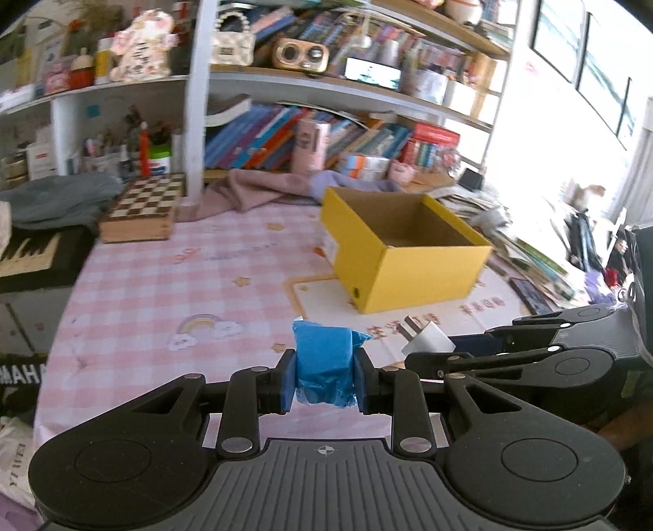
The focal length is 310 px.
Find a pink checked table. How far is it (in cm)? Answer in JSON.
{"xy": [184, 286], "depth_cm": 44.0}
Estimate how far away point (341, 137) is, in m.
0.83
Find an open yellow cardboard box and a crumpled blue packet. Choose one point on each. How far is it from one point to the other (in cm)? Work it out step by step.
Open yellow cardboard box: pixel (404, 249), depth ≈ 40.3 cm
Crumpled blue packet: pixel (325, 363), depth ≈ 14.2 cm
Gap across the image ≈ 13.4 cm
Depth gap = 40.3 - 14.2 = 26.1 cm
Straight-line distance = √(gap across the image² + depth gap²) = √(13.4² + 26.1²) = 29.3 cm
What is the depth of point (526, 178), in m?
1.50
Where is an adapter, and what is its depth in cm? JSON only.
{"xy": [429, 341], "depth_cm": 20.7}
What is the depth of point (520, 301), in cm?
58.4
